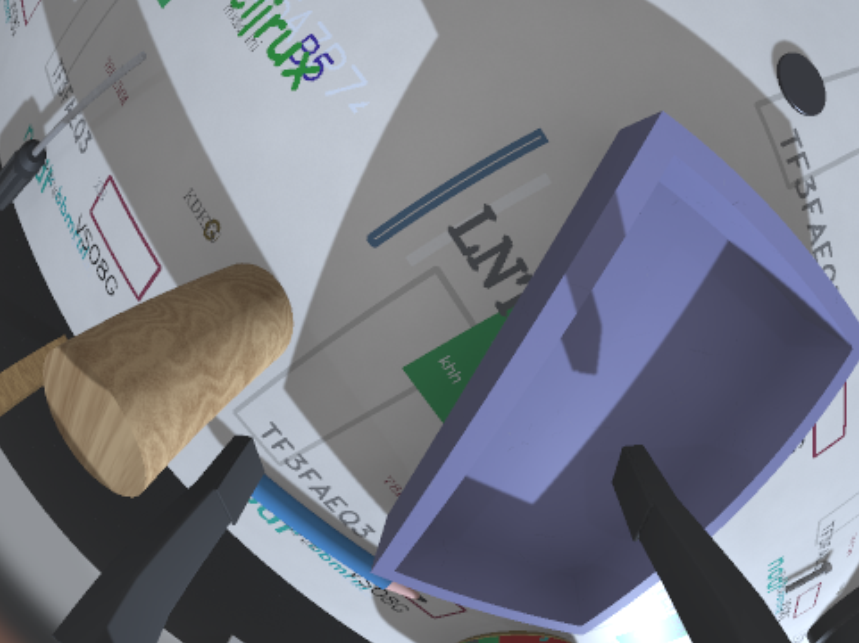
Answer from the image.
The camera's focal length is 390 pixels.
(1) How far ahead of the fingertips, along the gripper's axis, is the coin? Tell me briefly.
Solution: 1.8 cm from the fingertips.
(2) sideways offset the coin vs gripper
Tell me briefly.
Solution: Just about 10.7 cm to the right.
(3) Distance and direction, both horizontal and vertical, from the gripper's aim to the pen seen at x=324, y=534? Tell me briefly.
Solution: Go 4.7 cm to the left and 5.1 cm down.
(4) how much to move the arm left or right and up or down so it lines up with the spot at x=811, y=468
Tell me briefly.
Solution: Just 16.4 cm to the right and 2.4 cm down.
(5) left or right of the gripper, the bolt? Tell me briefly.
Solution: Pretty sure it's right.
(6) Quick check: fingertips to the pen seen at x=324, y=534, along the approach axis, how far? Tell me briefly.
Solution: Still 1.2 cm.
